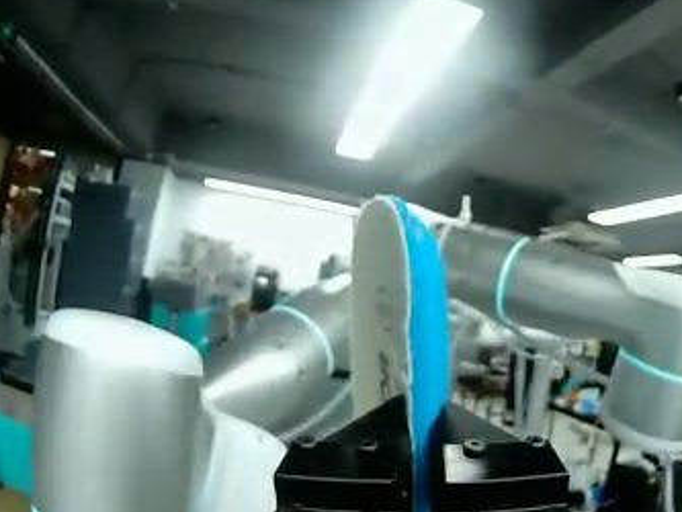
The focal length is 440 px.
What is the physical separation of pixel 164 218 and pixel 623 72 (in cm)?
500.8

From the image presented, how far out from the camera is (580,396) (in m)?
2.075

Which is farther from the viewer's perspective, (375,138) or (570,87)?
(375,138)

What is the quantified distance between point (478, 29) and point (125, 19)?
2.902 metres

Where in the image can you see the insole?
[424,359]

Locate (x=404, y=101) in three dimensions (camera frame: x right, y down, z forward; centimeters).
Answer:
(36.9, -95.1, 252.3)

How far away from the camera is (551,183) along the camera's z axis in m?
4.190

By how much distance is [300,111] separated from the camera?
4139 millimetres

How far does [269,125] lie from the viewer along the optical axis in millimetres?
4567

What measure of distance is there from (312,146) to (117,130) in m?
2.376

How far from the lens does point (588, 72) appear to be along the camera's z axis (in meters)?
2.087

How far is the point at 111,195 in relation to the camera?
65.52 inches

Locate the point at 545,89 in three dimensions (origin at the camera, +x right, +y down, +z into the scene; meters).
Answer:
(1.292, -1.095, 2.426)

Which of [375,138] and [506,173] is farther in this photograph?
[506,173]

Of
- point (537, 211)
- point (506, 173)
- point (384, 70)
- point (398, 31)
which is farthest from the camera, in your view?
point (537, 211)

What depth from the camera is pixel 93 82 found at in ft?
12.625

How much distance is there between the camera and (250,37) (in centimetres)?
305.6

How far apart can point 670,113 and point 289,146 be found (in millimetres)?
3971
